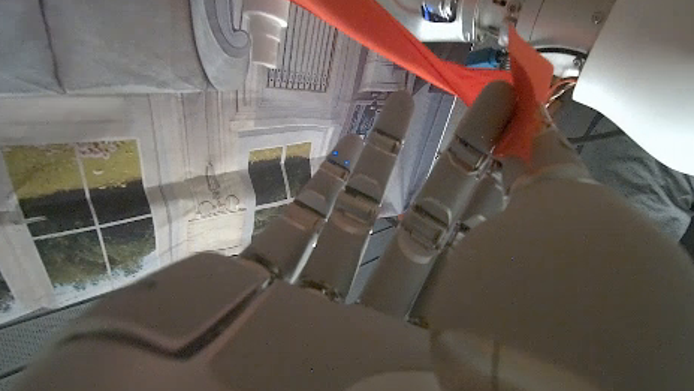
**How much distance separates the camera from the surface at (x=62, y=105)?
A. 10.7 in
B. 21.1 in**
B

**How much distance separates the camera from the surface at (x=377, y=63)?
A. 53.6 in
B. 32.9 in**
B

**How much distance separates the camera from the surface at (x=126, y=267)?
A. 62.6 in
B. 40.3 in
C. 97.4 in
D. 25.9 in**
D

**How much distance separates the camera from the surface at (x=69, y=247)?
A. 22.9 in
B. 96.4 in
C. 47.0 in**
A

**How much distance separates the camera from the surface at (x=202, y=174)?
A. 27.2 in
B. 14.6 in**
A

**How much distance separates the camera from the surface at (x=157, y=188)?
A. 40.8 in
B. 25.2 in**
B

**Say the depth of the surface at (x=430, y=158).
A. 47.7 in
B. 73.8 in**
A

